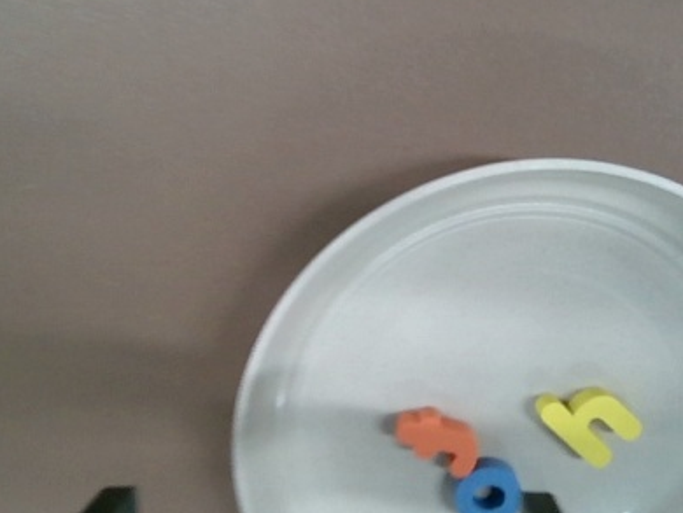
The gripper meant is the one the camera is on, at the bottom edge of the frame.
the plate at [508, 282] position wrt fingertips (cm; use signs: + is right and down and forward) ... +5.5, -4.5, +7.1
